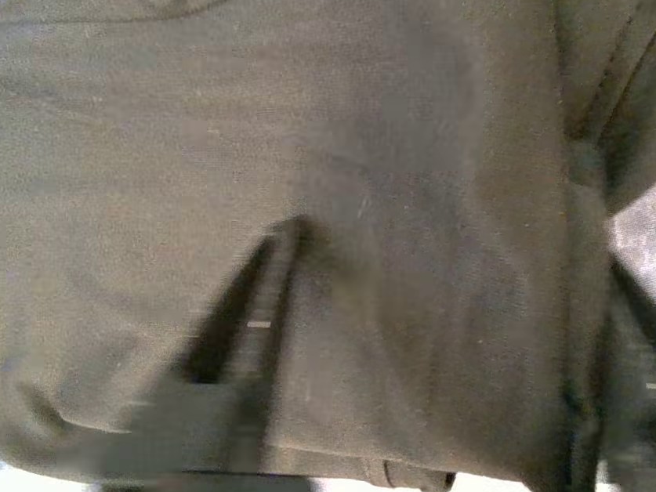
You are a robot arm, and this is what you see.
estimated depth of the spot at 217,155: 10 cm
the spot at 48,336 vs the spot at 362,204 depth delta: 5 cm
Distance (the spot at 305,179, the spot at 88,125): 5 cm
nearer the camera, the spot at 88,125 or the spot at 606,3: the spot at 606,3
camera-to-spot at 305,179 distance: 10 cm
